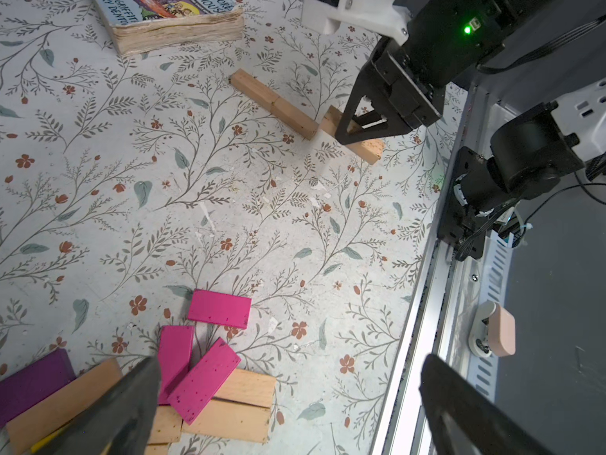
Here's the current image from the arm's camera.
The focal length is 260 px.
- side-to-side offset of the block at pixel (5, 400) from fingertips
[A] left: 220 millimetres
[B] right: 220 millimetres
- [A]
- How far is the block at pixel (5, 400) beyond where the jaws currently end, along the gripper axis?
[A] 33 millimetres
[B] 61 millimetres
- [B]
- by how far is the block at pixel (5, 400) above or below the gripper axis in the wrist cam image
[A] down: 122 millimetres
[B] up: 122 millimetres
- [A]
